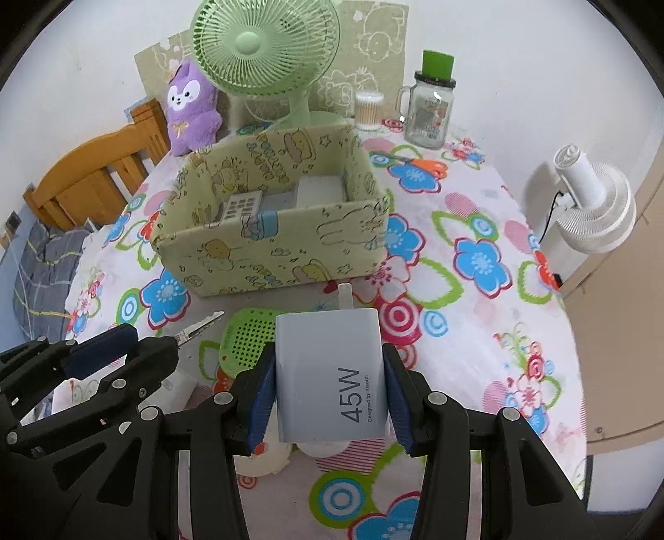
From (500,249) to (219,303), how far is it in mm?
338

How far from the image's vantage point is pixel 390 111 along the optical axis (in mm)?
460

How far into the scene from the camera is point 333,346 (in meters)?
0.102

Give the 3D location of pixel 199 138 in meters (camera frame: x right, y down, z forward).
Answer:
(-0.265, -0.295, 0.406)

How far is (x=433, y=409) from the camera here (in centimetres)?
6.9

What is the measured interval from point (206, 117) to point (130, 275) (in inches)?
13.22

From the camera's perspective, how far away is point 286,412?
92 mm

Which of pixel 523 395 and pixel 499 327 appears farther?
pixel 499 327

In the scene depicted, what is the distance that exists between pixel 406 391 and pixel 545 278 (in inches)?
12.10

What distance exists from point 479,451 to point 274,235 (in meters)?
0.242

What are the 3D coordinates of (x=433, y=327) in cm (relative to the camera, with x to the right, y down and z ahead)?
(9.8, 4.1, 22.5)

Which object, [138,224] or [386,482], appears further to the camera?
[138,224]

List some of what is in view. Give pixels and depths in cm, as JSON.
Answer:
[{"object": "smooth white boxy charger", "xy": [329, 374], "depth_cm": 9.7}]

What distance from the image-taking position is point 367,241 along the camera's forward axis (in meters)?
0.206

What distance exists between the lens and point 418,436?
0.063 metres

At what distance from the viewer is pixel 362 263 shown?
231 millimetres

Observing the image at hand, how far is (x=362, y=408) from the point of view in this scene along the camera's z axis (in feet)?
0.296

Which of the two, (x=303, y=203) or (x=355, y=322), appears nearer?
(x=355, y=322)
